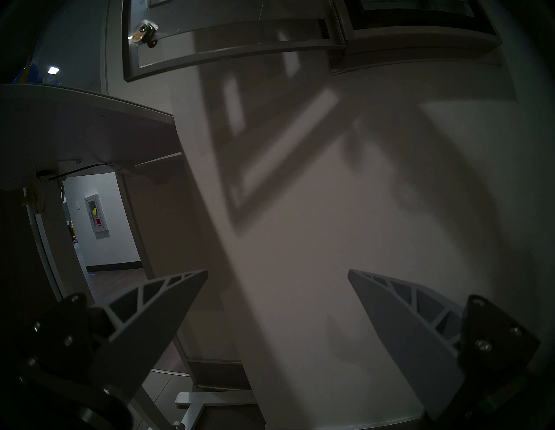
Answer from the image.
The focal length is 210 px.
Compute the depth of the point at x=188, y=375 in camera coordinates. I'd estimate 93.6 centimeters.
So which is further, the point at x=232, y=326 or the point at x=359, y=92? The point at x=232, y=326 is deeper.
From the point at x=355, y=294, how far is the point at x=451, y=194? The distance is about 24.3 centimeters.
